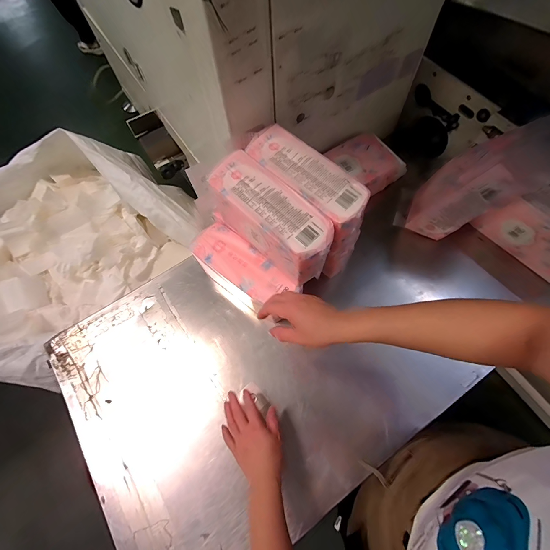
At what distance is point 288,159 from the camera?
1.700 ft

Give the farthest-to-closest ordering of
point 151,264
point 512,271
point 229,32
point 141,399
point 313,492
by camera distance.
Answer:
point 151,264, point 512,271, point 141,399, point 313,492, point 229,32

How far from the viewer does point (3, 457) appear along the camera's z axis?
1406mm

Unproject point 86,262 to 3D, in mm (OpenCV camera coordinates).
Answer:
(-711, -47, 1110)

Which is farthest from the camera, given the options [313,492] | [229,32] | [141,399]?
[141,399]

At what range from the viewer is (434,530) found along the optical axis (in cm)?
25.0

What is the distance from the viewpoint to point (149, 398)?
24.41 inches

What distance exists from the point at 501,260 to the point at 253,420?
68.1 centimetres

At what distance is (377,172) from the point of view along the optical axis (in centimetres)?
71.5

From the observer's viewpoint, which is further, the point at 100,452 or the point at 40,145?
the point at 40,145

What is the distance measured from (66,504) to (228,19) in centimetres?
195.8

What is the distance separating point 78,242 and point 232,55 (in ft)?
3.584

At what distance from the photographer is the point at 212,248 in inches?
23.64

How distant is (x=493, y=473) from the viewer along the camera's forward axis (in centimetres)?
25.2

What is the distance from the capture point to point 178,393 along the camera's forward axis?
62.6 centimetres

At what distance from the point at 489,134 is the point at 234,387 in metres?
0.815

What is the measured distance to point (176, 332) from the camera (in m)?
0.675

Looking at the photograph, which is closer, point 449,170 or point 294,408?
point 294,408

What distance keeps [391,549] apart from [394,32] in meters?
0.848

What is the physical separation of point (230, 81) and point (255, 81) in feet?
0.157

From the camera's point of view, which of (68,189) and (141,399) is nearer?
(141,399)

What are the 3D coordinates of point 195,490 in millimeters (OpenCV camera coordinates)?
(-148, 402, 550)

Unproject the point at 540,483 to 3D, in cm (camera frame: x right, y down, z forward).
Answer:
(19.0, 14.9, 21.1)
